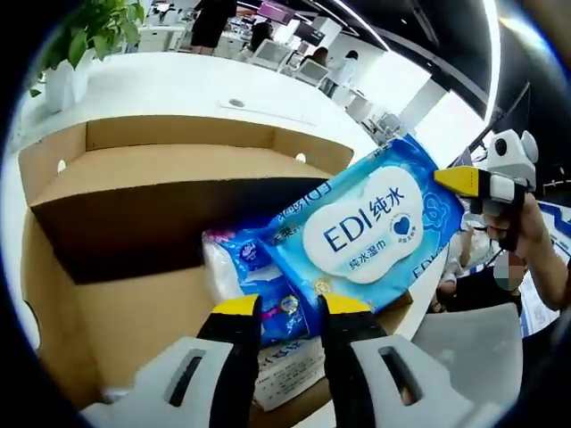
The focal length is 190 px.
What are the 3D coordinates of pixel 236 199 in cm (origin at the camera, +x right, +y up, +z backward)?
(-4.3, 1.1, -14.2)

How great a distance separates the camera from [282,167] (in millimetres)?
185

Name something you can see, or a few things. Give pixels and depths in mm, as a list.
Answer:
- cardboard shoe box (135, 267): 122 mm
- smaller blue packet (259, 285): 126 mm

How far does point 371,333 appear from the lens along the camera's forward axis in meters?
0.061

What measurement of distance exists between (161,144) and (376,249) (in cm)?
26.3

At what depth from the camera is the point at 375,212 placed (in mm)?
132

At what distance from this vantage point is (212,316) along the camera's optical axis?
0.077 m

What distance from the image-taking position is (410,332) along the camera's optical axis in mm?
235

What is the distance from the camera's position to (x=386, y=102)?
13.509 feet

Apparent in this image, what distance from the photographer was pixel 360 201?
0.135 meters

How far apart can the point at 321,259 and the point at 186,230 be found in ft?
0.365

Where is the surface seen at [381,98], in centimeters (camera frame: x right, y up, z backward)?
(252.4, 324.5, -419.4)

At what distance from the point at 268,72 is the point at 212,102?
612 millimetres

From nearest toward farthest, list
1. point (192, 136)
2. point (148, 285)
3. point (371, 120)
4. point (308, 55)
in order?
point (148, 285), point (192, 136), point (308, 55), point (371, 120)

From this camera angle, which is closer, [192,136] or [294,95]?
[192,136]

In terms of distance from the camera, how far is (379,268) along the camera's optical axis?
12.4 cm

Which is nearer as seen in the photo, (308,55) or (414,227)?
(414,227)

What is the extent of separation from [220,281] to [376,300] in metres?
0.116
